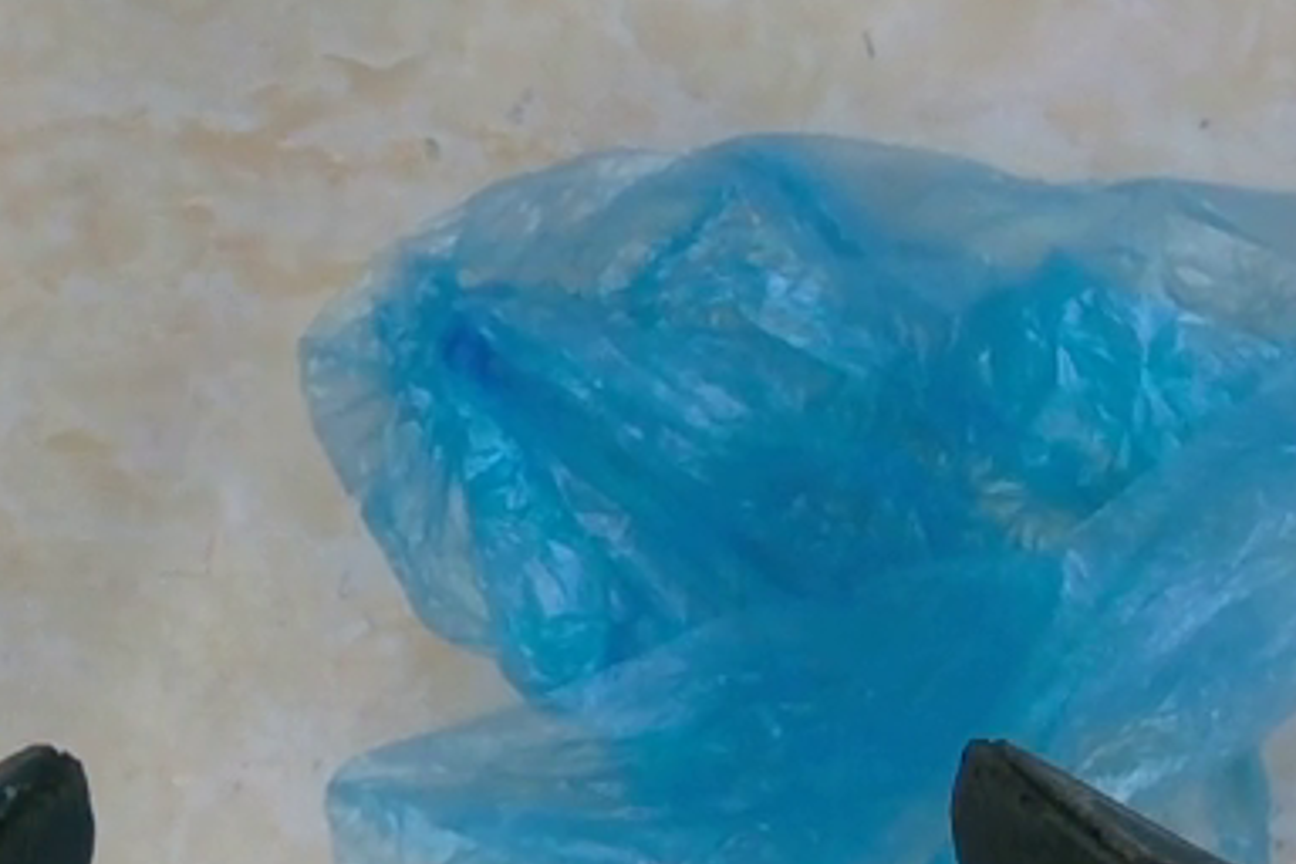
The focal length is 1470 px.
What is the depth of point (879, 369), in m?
0.322
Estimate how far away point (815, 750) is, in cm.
29.3
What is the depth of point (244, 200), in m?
0.398
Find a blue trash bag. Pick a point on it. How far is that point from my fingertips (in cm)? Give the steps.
Where the fingertips would meet: pixel (519, 775), depth: about 14.9 cm
Blue trash bag: pixel (879, 453), depth: about 32.1 cm
Forward = object depth - fingertip depth = 32.1 - 14.9 = 17.2 cm
Right of the fingertips: about 7.4 cm
Down from the fingertips: about -4.7 cm
Total distance = sqrt(forward^2 + right^2 + down^2) = sqrt(17.2^2 + 7.4^2 + (-4.7)^2) = 19.3 cm
